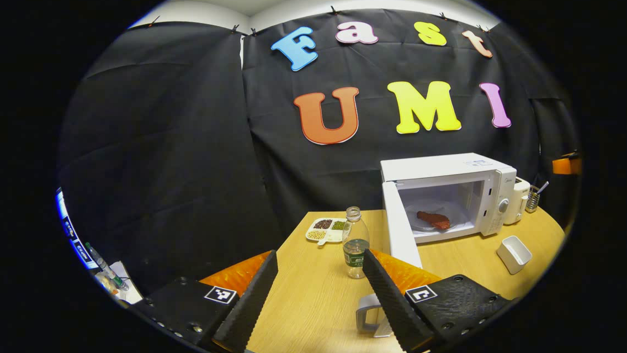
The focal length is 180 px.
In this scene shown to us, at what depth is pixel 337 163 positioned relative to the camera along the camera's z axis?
772 millimetres

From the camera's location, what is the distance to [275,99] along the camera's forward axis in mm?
751

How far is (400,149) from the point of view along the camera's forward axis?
707mm

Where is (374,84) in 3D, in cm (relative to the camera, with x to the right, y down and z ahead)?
(27.2, -48.0, 66.9)

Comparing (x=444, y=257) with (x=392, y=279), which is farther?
(x=444, y=257)

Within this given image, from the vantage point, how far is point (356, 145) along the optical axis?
2.440ft

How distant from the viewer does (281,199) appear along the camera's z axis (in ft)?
2.814

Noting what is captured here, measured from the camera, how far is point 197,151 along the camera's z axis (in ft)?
1.892

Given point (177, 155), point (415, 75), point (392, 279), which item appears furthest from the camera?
point (415, 75)

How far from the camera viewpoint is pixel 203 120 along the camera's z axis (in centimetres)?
58.6

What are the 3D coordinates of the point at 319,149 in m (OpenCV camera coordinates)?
(0.025, -0.137, 0.774)

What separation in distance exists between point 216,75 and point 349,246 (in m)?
0.902

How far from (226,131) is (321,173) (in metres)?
0.476

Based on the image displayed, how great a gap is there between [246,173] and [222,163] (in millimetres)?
129

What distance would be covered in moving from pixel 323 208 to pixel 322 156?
28.5 centimetres

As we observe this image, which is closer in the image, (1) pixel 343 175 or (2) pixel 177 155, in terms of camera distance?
(2) pixel 177 155

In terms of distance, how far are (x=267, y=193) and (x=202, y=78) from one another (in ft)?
2.310

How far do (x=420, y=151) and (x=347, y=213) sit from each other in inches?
23.33

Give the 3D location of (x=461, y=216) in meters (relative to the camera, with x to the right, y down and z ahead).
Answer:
(0.474, 0.150, 0.407)

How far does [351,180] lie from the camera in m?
0.775

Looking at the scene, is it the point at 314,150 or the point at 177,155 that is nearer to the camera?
the point at 177,155

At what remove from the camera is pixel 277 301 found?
29.8 cm

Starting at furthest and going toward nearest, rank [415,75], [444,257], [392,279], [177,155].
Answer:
[415,75] → [177,155] → [444,257] → [392,279]
